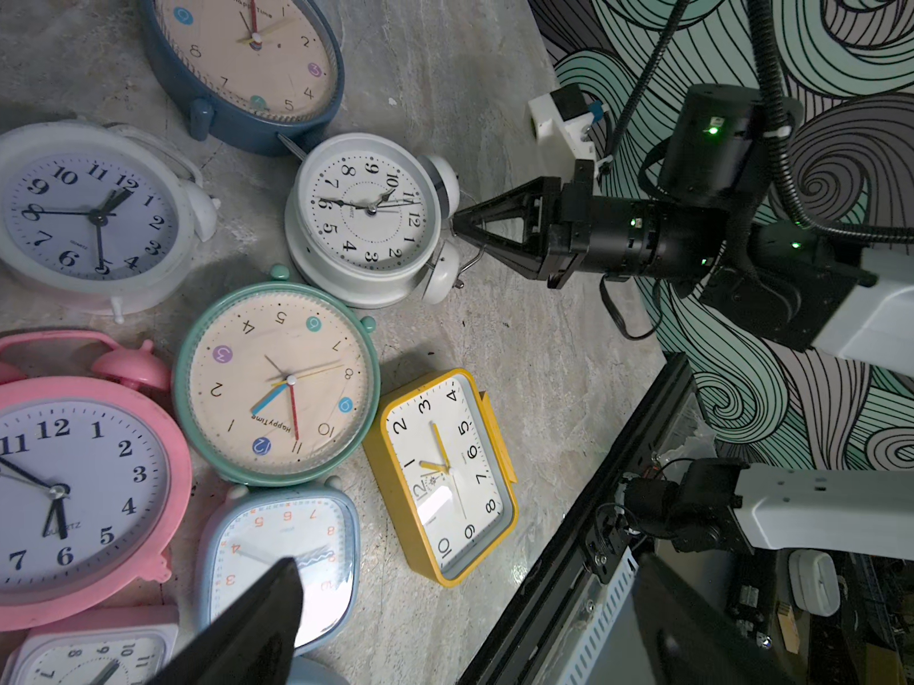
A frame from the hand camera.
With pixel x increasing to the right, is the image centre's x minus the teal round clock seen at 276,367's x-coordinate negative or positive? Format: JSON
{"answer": "positive"}
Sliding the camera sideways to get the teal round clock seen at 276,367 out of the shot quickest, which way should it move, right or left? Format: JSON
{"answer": "right"}
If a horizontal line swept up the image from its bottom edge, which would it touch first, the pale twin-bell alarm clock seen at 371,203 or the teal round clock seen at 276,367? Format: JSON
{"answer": "the teal round clock"}
